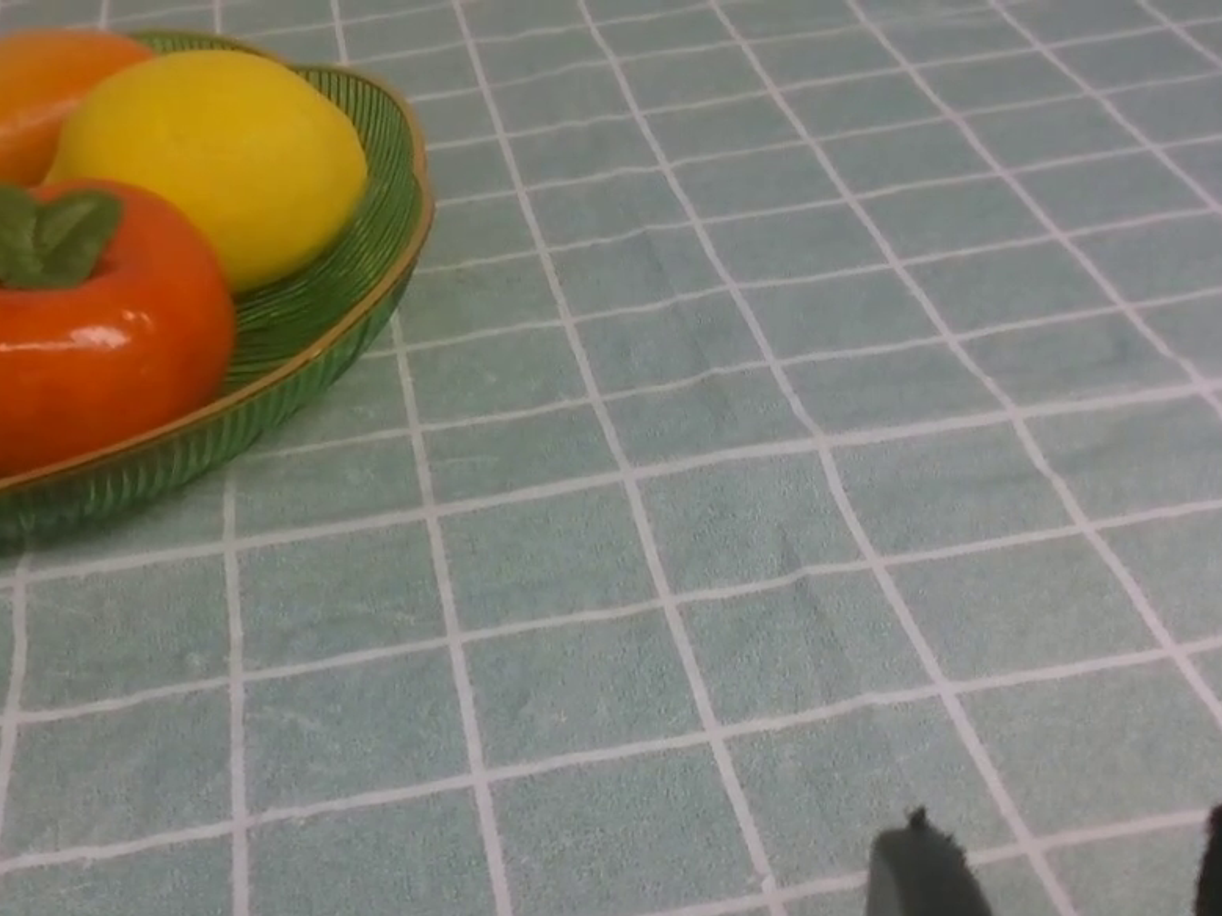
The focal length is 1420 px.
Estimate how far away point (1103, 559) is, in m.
0.308
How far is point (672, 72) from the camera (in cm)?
50.1
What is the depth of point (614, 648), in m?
0.303
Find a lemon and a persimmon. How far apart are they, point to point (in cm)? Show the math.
Lemon: at (201, 127), depth ≈ 37.4 cm
Persimmon: at (47, 311), depth ≈ 31.6 cm
Offset in the image plane ≈ 6.3 cm
Depth offset = 37.4 - 31.6 = 5.8 cm
Straight-line distance = sqrt(offset in the image plane^2 + depth offset^2) = sqrt(6.3^2 + 5.8^2) = 8.6 cm
